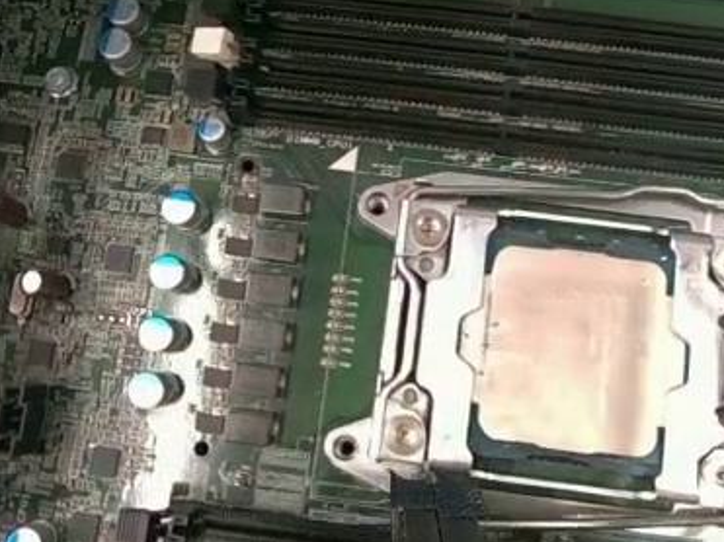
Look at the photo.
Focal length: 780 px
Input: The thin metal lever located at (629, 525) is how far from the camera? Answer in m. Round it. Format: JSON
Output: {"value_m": 0.17}
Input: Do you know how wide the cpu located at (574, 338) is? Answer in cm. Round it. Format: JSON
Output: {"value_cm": 4}
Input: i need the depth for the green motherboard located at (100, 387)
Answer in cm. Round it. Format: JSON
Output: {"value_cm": 18}
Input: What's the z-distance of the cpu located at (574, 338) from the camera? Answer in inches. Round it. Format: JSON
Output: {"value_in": 7}
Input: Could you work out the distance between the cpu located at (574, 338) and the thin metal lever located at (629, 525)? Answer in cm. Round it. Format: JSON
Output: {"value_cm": 4}
